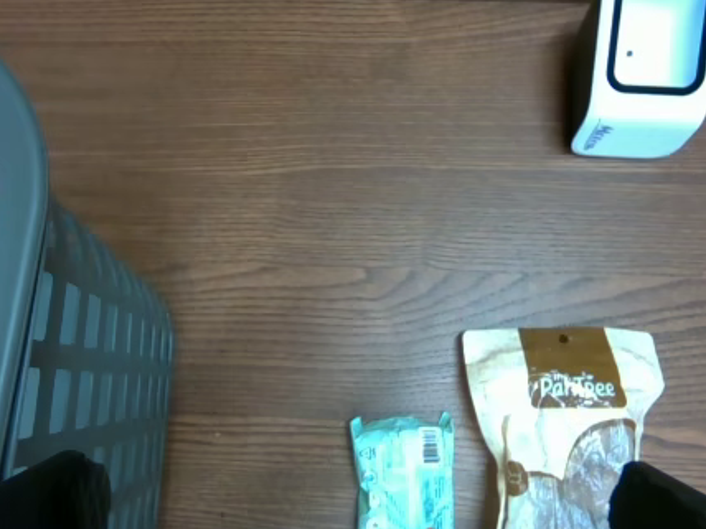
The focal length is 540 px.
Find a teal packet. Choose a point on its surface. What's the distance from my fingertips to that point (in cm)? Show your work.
Where the fingertips would meet: pixel (350, 485), depth ≈ 9.5 cm
Teal packet: pixel (403, 447), depth ≈ 39.5 cm
Forward = object depth - fingertip depth = 39.5 - 9.5 = 30.0 cm
Right of the fingertips ≈ 3.6 cm
Down from the fingertips ≈ 7.8 cm
Straight-line distance = √(forward² + right² + down²) = √(30.0² + 3.6² + 7.8²) = 31.2 cm
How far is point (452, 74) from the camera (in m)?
0.471
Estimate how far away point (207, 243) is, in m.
0.447
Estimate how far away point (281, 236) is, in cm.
44.7
